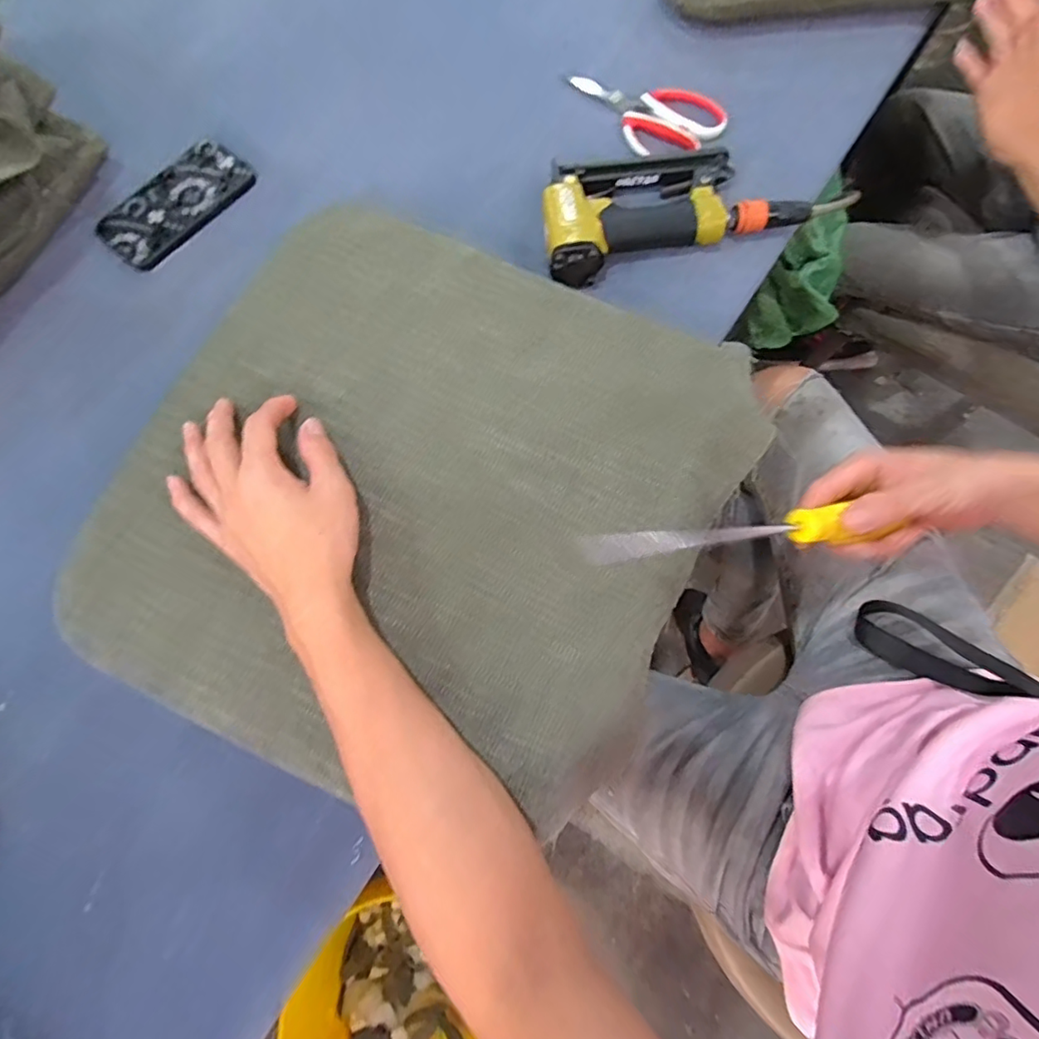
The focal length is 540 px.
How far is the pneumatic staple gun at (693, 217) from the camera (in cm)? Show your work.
Opposite edges: (544, 234), (813, 204)
Physical span parallel to the image plane ≈ 26.3 cm
Span in pixels = √((813 - 544)² + (234 - 204)²) = 271 px
Distance = focal length × physical span / span in pixels = 540 × 26.3 / 271 = 52.4 cm
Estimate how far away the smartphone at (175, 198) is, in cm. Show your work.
Opposite edges: (116, 255), (238, 156)
Physical span parallel to the image plane ≈ 16.5 cm
Span in pixels = √((238 - 116)² + (255 - 156)²) = 157 px
Distance = focal length × physical span / span in pixels = 540 × 16.5 / 157 = 56.8 cm
